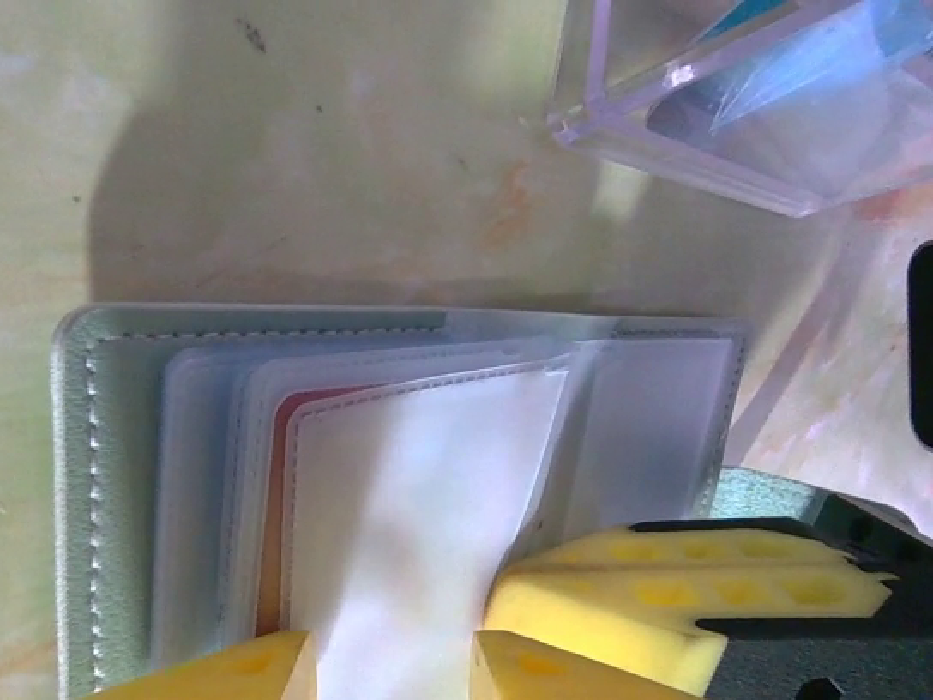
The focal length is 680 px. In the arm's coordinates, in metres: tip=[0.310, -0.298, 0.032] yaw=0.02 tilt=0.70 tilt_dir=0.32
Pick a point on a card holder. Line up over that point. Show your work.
Card holder: pixel (107, 498)
Where the gripper would land: (361, 598)
Gap right in the image ≈ -0.033 m
Gap up in the image ≈ 0.024 m
Image right, in the arm's axes = (cos(yaw), sin(yaw)) = (cos(0.02), sin(0.02)) = (1.000, 0.020)
Image up, in the arm's axes = (-sin(yaw), cos(yaw)) = (-0.020, 1.000)
Move = gap right × image right + gap up × image up = -0.033 × (1.000, 0.020) + 0.024 × (-0.020, 1.000) = (-0.033, 0.023) m
New position = tip + move = (0.310, -0.298) + (-0.033, 0.023) = (0.277, -0.275) m
Distance to move = √((-0.033)² + 0.023²) = 0.040 m
Lined up to begin with (within 0.02 m)? 0.040 ≥ 0.02, so no
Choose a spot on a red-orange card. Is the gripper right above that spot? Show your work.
Red-orange card: pixel (276, 517)
Where the gripper would land: (361, 598)
Gap right in the image ≈ -0.015 m
Gap up in the image ≈ 0.018 m
Image right, in the arm's axes = (cos(yaw), sin(yaw)) = (cos(0.02), sin(0.02)) = (1.000, 0.020)
Image up, in the arm's axes = (-sin(yaw), cos(yaw)) = (-0.020, 1.000)
Move = gap right × image right + gap up × image up = -0.015 × (1.000, 0.020) + 0.018 × (-0.020, 1.000) = (-0.015, 0.018) m
New position = tip + move = (0.310, -0.298) + (-0.015, 0.018) = (0.295, -0.280) m
Distance to move = √((-0.015)² + 0.018²) = 0.023 m
Lined up (within 0.02 m)? 0.023 ≥ 0.02, so no
